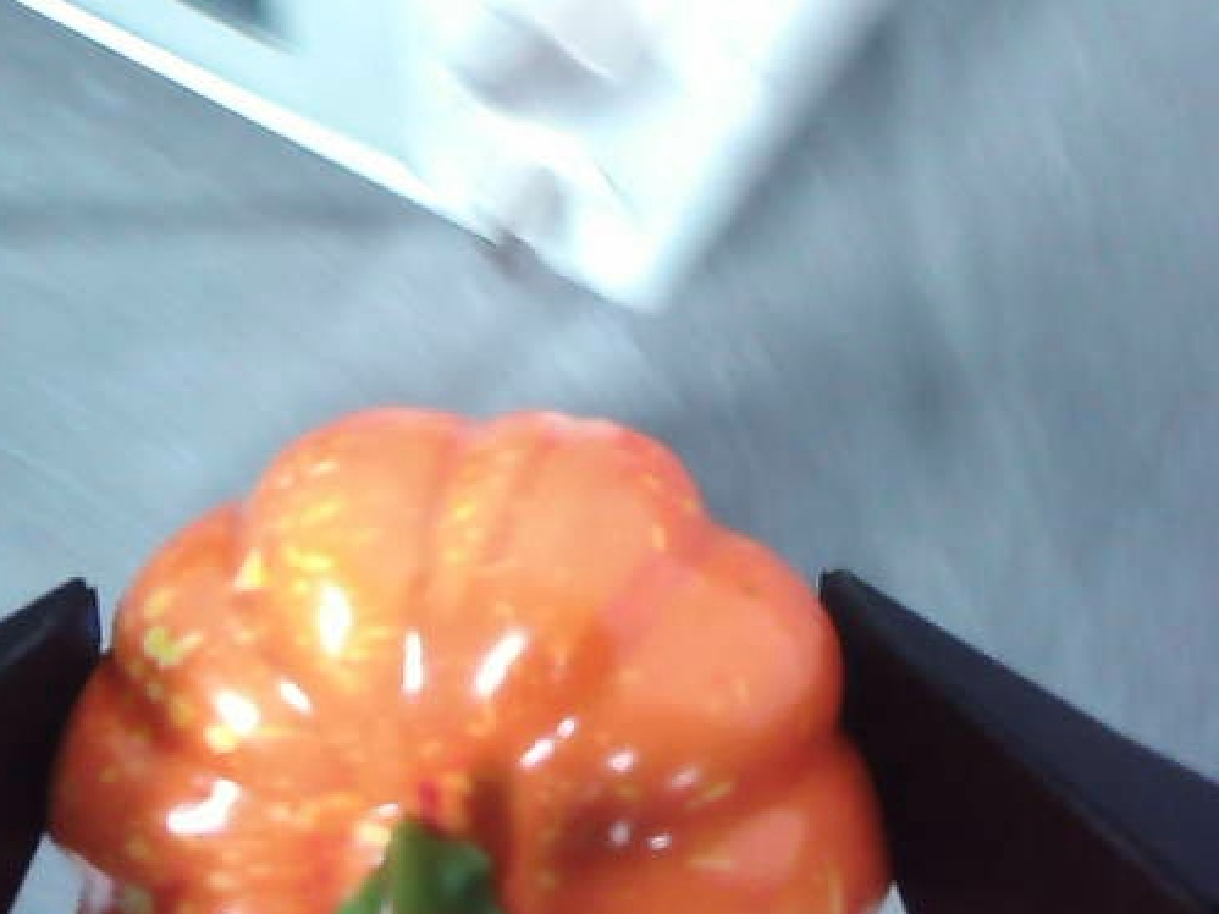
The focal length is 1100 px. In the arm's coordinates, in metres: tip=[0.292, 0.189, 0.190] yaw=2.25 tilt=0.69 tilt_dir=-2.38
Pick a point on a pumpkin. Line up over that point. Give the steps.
Pumpkin: at (472, 705)
Going straight down, the gripper lands at: (465, 613)
Gap right in the picture ≈ 0.002 m
Gap up in the picture ≈ -0.010 m
Picture right, in the arm's axes = (cos(yaw), sin(yaw)) = (cos(2.25), sin(2.25)) = (-0.628, 0.778)
Picture up, in the arm's axes = (-sin(yaw), cos(yaw)) = (-0.778, -0.628)
Move = gap right × picture right + gap up × picture up = 0.002 × (-0.628, 0.778) + (-0.010) × (-0.778, -0.628) = (0.007, 0.008) m
New position = tip + move = (0.292, 0.189) + (0.007, 0.008) = (0.299, 0.197) m
Distance to move = √(0.007² + 0.008²) = 0.011 m
Lined up before moving (within 0.02 m)? 0.011 < 0.02, so yes
